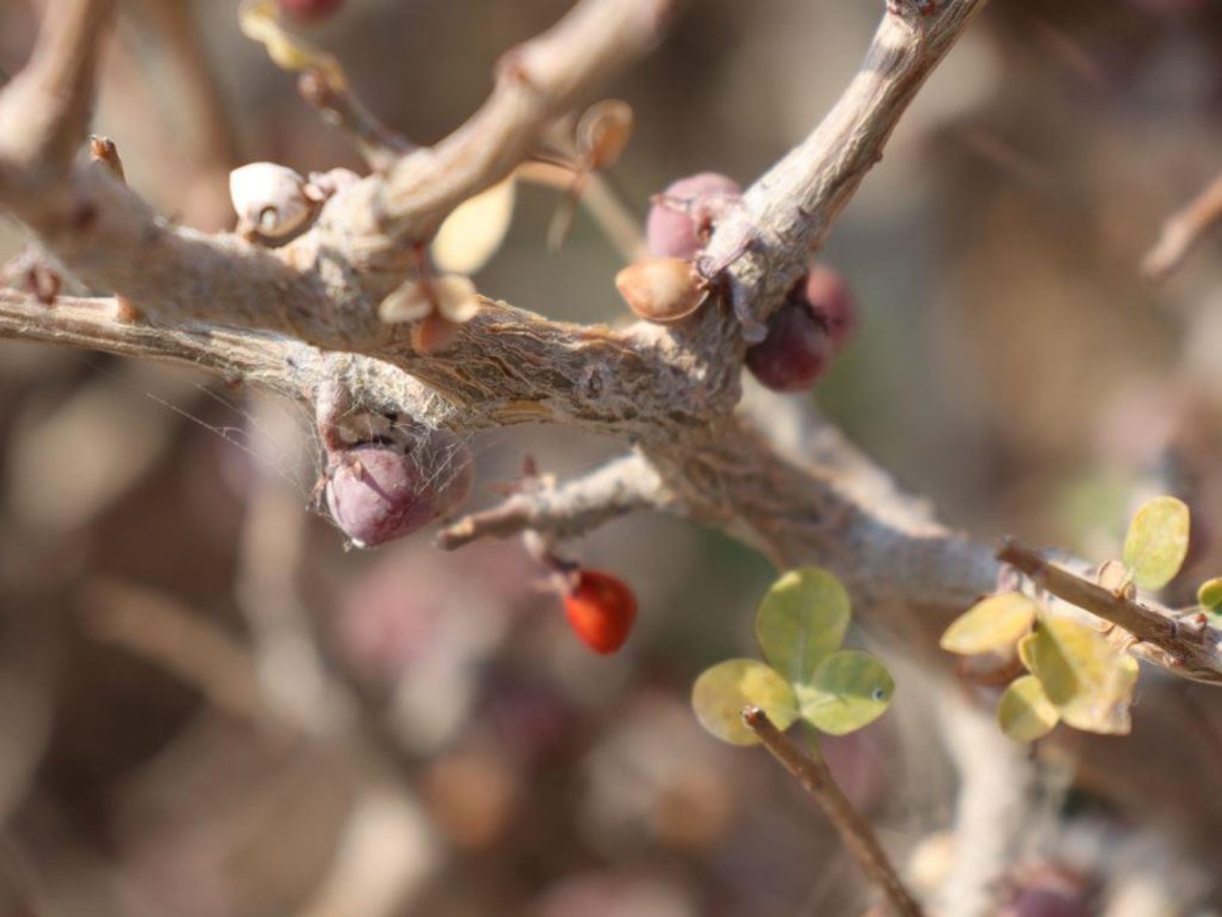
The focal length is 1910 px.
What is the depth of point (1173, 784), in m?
0.187
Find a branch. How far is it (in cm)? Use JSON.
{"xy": [565, 504], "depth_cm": 15.8}
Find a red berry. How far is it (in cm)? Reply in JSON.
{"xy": [792, 349], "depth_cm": 14.6}
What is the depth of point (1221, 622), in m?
0.132
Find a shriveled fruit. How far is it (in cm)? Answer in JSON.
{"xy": [395, 488], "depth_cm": 13.7}
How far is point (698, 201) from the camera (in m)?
0.144
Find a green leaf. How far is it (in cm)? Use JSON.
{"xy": [1081, 674], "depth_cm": 12.6}
